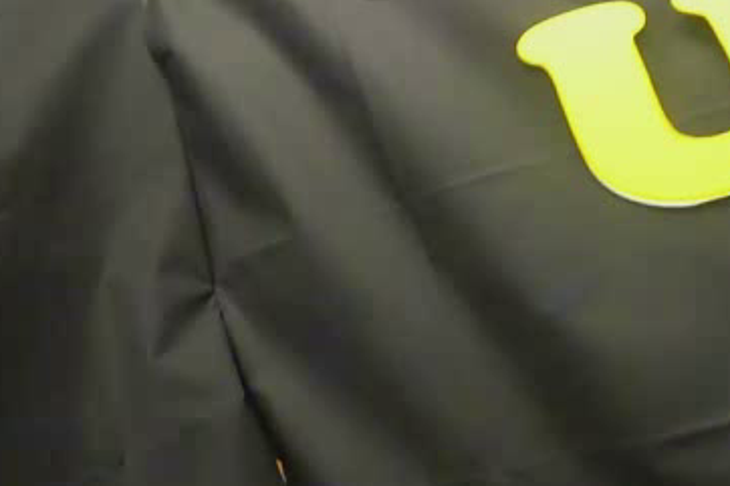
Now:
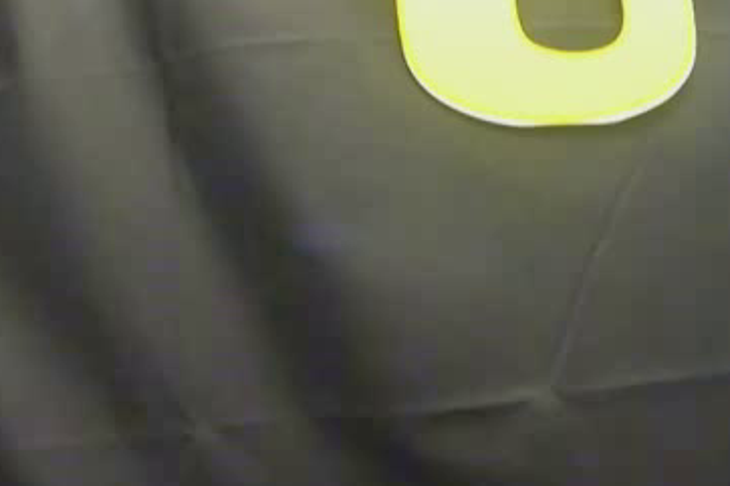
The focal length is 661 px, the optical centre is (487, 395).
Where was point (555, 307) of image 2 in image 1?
out of view
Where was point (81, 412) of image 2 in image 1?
[403, 470]
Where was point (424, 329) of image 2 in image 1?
[656, 376]
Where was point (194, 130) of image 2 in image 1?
[445, 251]
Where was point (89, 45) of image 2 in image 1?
[338, 195]
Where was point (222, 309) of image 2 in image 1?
[501, 381]
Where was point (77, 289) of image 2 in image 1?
[385, 381]
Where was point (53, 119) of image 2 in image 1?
[330, 258]
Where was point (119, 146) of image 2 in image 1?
[391, 271]
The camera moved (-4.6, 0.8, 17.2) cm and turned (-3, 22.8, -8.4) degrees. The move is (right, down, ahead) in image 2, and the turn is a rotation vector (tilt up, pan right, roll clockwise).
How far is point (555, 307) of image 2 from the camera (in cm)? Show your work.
Same point in image 1: out of view, so can't triangulate
Estimated depth ≈ 57.9 cm
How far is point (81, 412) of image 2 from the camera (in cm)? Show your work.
Same point in image 1: (403, 470)
Lens distortion: too large to triangulate
Estimated depth ≈ 50.5 cm
